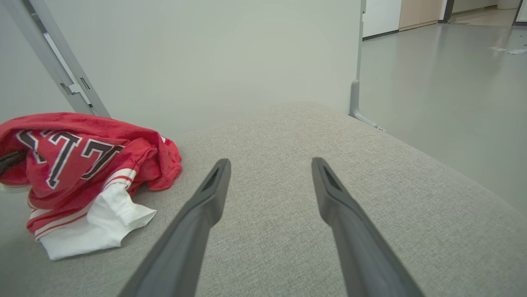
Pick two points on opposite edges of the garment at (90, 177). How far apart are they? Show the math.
Physical size ≈ 14.8 cm
Opposite edges: (85, 114), (97, 249)
Apparent size = √((97 − 85)² + (249 − 114)²) = 136 px
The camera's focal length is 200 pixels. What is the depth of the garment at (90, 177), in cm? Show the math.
Depth = focal length × physical size / apparent size = 200 × 14.8 / 136 = 21.8 cm
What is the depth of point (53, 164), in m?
0.19
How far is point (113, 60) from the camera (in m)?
0.56
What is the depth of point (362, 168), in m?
0.26
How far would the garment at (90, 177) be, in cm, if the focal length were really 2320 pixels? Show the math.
Depth = focal length × physical size / apparent size = 2320 × 14.8 / 136 = 252.5 cm
